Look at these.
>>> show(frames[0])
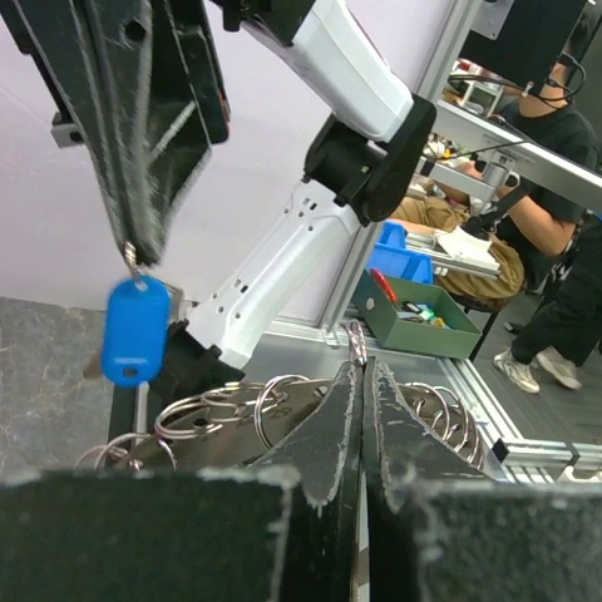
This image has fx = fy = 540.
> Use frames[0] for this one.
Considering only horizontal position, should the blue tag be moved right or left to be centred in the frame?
Right
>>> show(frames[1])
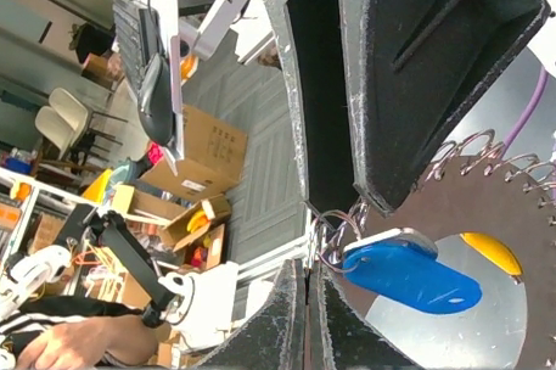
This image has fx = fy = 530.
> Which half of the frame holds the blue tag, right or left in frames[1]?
Right
